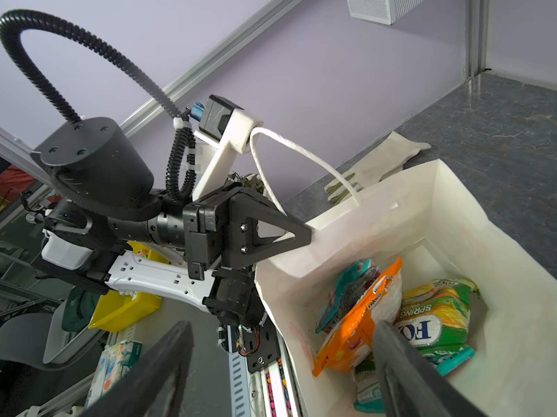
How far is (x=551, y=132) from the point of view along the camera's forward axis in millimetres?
426

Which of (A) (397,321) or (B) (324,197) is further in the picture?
(B) (324,197)

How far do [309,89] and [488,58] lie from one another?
0.476 meters

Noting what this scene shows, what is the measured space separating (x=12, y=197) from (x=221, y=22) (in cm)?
74.5

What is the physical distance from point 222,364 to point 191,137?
0.479m

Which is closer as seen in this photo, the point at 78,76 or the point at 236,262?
the point at 236,262

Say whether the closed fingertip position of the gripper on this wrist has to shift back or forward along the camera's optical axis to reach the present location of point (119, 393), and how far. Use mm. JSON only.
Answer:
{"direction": "back", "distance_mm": 35}

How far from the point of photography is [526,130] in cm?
45.0

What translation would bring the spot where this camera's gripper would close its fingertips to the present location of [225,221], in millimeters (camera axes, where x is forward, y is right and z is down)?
(114, -48, -37)

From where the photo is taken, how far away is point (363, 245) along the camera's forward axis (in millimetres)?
276

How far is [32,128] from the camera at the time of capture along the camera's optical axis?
501 millimetres

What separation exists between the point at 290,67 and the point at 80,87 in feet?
1.443

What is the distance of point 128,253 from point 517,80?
91.1 cm

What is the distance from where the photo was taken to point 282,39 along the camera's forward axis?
499mm

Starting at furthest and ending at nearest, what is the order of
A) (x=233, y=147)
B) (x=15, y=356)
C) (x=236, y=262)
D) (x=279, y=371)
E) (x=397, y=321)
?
(x=15, y=356)
(x=279, y=371)
(x=397, y=321)
(x=236, y=262)
(x=233, y=147)

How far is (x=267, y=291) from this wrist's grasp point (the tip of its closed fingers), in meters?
0.149

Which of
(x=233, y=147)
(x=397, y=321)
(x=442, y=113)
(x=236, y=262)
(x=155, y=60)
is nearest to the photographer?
(x=233, y=147)

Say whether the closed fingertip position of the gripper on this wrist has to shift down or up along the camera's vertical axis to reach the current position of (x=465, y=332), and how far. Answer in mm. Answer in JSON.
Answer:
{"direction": "down", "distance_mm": 70}

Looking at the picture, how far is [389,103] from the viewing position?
2.098ft

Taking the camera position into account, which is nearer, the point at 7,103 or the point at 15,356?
the point at 7,103

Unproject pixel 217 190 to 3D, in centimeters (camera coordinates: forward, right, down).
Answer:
(22.3, -5.7, -1.6)

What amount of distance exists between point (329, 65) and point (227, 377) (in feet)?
2.250

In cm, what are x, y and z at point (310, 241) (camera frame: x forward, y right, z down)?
(22.5, 3.1, 3.0)

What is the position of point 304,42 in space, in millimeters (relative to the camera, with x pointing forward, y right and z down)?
(512, 57, -347)

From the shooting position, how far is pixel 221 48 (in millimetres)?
465

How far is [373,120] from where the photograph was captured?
657 millimetres

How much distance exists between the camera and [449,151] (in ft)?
1.685
